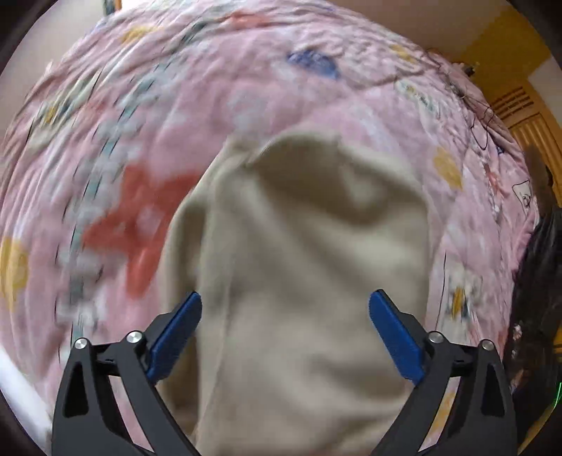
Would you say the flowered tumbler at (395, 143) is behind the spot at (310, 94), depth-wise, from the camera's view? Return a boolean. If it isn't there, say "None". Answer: None
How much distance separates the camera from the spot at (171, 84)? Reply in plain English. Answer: I'd say 27.2 centimeters.
